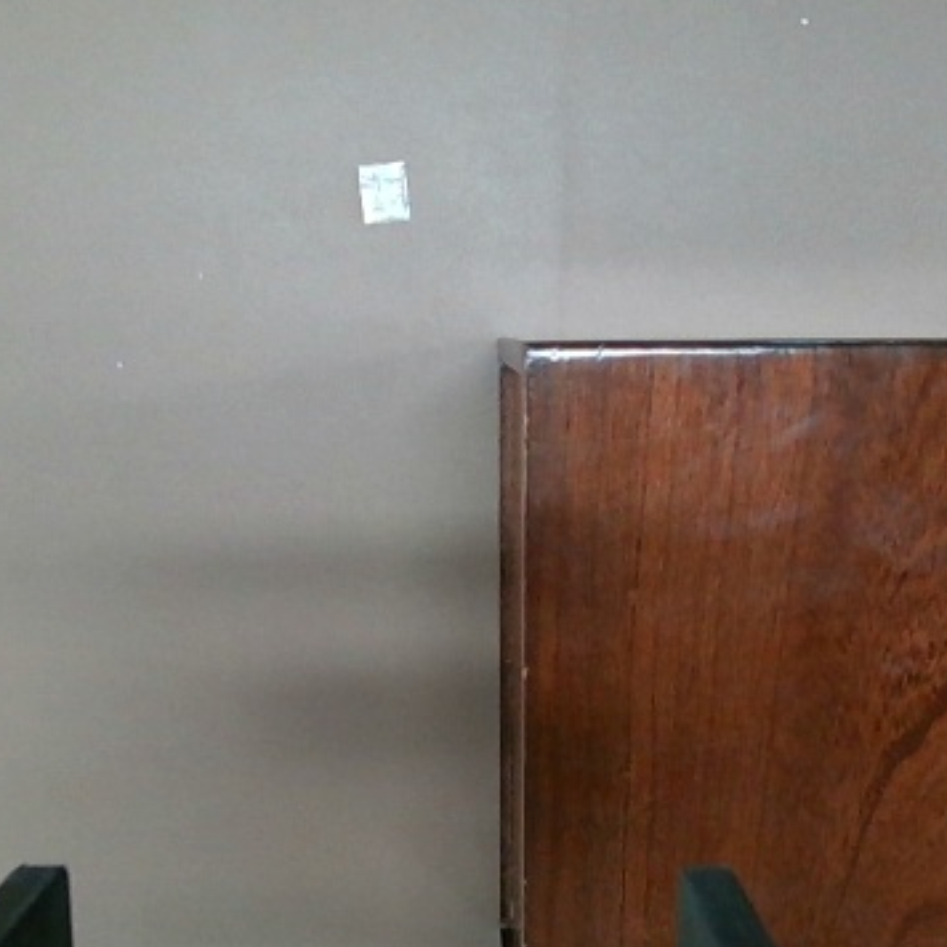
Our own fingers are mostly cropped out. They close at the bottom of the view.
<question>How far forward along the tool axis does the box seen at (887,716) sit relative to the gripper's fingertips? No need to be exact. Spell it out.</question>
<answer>one hundred ninety-five millimetres</answer>
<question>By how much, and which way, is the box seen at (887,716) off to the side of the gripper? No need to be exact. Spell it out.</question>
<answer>right: one hundred sixty-six millimetres</answer>
